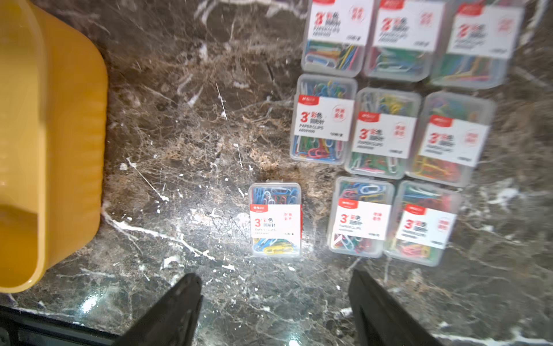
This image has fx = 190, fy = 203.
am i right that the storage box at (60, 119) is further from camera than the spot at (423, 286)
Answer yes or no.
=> No
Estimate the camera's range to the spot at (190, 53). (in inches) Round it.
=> About 8 in
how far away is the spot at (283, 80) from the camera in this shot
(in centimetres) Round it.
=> About 19 cm
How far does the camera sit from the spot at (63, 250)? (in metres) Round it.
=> About 0.18 m
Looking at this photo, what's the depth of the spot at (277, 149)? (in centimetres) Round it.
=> About 20 cm
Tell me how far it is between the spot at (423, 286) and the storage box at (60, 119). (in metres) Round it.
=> About 0.38 m
